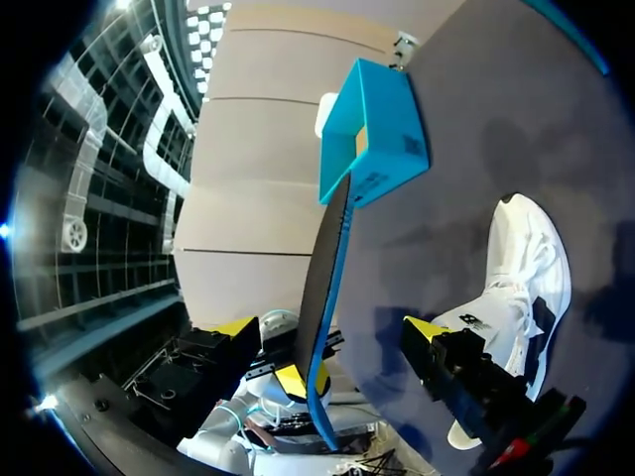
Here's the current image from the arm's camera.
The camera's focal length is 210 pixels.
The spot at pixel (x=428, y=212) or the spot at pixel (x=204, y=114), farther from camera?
spot at pixel (x=204, y=114)
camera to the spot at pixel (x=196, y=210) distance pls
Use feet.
4.8
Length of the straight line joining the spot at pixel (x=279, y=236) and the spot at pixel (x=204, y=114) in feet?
4.5
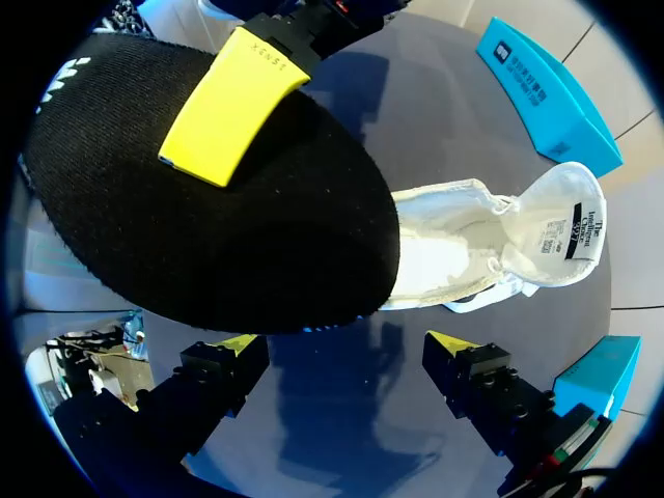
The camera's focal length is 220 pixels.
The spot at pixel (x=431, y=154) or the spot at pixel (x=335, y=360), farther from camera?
spot at pixel (x=431, y=154)
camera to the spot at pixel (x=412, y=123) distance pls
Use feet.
0.8
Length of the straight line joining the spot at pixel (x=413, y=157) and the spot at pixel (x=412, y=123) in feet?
0.2
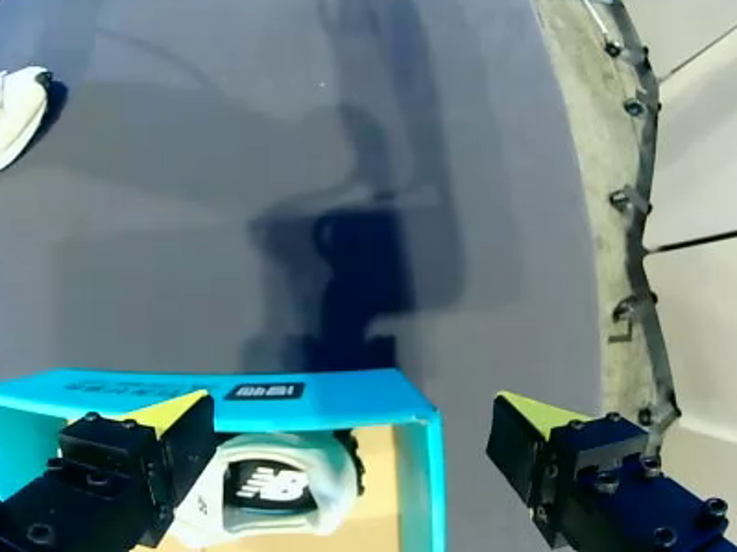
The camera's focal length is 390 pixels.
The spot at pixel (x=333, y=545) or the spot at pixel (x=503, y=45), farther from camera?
spot at pixel (x=503, y=45)
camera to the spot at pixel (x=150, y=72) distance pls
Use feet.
1.2
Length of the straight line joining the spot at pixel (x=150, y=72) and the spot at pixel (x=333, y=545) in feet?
1.8
